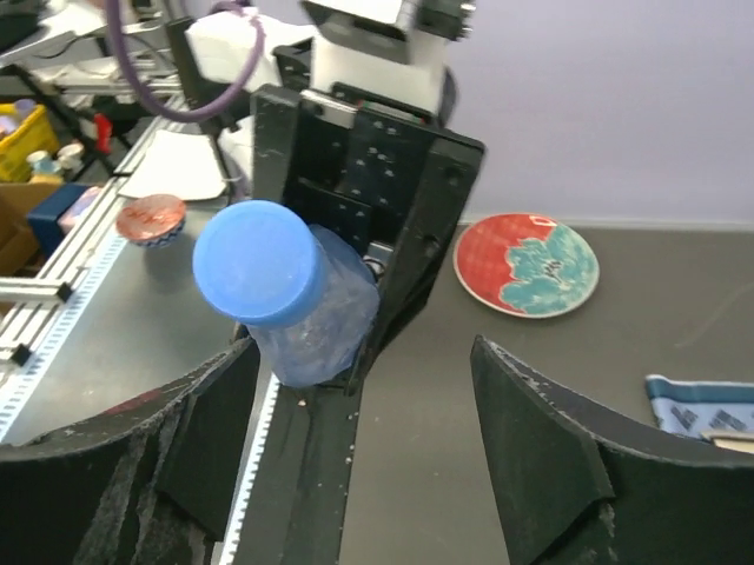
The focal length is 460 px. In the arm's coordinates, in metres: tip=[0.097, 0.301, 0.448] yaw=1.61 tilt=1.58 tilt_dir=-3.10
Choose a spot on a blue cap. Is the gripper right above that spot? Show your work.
Blue cap: at (257, 259)
Spot straight below the gripper: below the picture
Error right in the picture ≈ -0.024 m
Error up in the picture ≈ -0.002 m
Picture right, in the arm's axes = (cos(yaw), sin(yaw)) = (cos(1.61), sin(1.61)) = (-0.039, 0.999)
Picture up, in the arm's axes = (-sin(yaw), cos(yaw)) = (-0.999, -0.039)
Move = error right × picture right + error up × picture up = -0.024 × (-0.039, 0.999) + (-0.002) × (-0.999, -0.039) = (0.003, -0.024) m
New position = tip + move = (0.097, 0.301) + (0.003, -0.024) = (0.100, 0.277) m
Distance to move = √(0.003² + (-0.024)²) = 0.024 m
Lined up (within 0.02 m)? 0.024 ≥ 0.02, so no
